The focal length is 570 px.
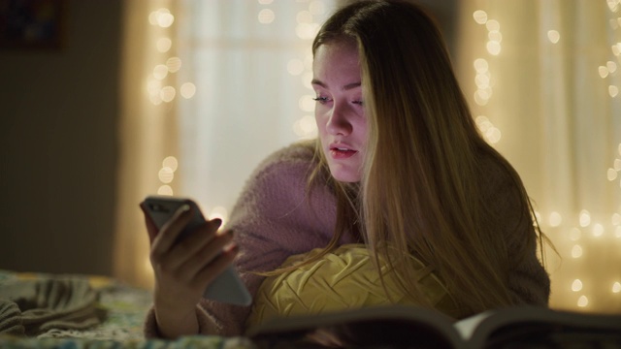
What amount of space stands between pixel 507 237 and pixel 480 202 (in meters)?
0.08

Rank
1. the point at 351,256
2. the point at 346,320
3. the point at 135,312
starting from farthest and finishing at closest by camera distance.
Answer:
the point at 135,312 → the point at 351,256 → the point at 346,320

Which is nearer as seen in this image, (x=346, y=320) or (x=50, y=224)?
(x=346, y=320)

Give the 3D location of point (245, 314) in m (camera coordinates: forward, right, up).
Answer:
(1.08, -0.12, -0.27)

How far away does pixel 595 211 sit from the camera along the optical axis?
273cm

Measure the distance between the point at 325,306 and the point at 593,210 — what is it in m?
2.21

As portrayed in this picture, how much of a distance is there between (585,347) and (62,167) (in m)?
2.77

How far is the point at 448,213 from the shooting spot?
106cm

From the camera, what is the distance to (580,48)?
2.74 m

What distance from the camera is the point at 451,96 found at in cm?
111

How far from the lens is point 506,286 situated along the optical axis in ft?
3.35

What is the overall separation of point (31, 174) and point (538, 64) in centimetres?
258

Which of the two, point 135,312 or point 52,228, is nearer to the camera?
point 135,312

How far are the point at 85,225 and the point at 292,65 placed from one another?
52.0 inches

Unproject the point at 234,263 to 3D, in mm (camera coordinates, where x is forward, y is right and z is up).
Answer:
(1118, -149, -174)

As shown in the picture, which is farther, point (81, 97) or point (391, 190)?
point (81, 97)

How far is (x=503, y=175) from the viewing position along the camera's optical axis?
114 cm

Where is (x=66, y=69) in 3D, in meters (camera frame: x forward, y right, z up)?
(2.92, -1.25, 0.54)

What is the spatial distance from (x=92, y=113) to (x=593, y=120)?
2469 millimetres

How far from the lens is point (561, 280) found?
2723mm

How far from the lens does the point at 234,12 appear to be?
110 inches

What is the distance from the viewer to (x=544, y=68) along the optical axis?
9.02 feet

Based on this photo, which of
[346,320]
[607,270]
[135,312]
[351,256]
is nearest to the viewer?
[346,320]
